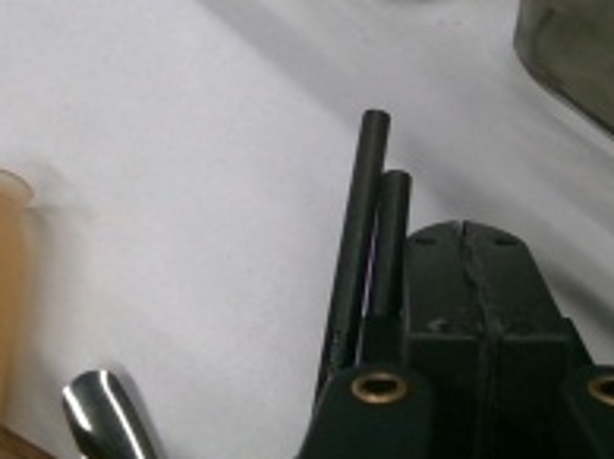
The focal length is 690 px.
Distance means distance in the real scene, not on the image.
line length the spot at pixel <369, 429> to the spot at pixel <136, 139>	0.095 m
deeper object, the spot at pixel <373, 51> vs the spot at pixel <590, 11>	the spot at pixel <373, 51>
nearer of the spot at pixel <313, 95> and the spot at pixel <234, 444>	the spot at pixel <234, 444>
